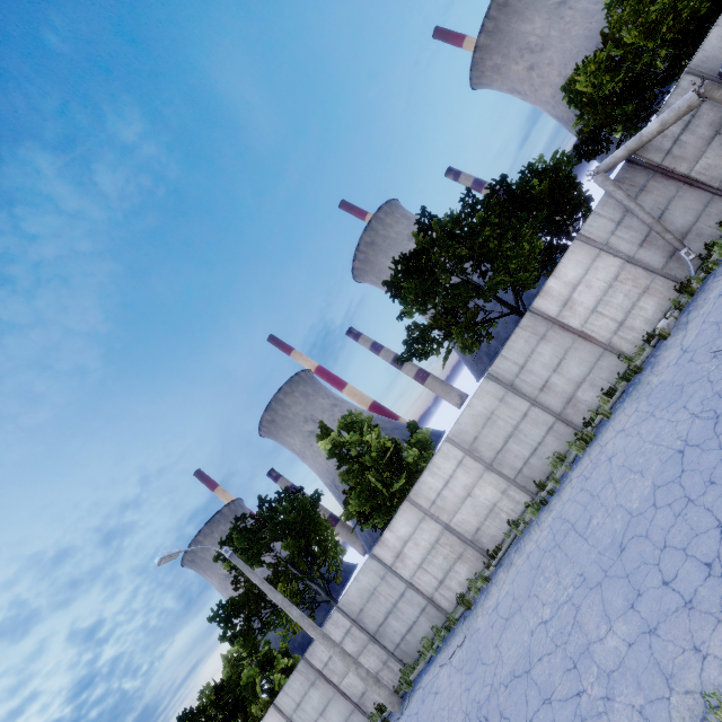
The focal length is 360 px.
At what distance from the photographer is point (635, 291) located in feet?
40.3

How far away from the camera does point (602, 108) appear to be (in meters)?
15.5

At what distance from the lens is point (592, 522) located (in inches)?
348

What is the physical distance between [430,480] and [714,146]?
14627mm

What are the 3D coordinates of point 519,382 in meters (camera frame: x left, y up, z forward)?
(-5.88, -0.82, 13.40)

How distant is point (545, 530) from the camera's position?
35.8ft

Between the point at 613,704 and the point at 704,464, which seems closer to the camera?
the point at 613,704

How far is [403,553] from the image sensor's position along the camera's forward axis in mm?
14516

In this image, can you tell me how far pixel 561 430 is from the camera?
12883 millimetres

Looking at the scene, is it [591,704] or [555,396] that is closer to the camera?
[591,704]

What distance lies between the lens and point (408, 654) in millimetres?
14445

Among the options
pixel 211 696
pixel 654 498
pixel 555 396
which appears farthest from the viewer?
pixel 211 696

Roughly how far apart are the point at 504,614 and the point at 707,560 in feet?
20.9

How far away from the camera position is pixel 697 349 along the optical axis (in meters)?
9.09

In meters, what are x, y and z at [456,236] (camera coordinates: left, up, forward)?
(-4.00, 5.23, 15.13)

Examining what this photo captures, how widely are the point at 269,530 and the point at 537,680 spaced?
13.5m

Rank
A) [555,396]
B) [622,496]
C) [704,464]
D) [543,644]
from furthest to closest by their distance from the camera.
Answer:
[555,396] > [622,496] > [543,644] > [704,464]

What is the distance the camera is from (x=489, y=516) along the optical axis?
13.6 meters

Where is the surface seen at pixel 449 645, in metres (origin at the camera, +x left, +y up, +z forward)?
(-3.05, -9.80, 12.41)

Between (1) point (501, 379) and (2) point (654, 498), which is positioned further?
(1) point (501, 379)

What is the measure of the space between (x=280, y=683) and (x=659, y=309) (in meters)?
26.6

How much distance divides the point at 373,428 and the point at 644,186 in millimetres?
14236

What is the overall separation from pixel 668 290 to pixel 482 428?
7627 millimetres
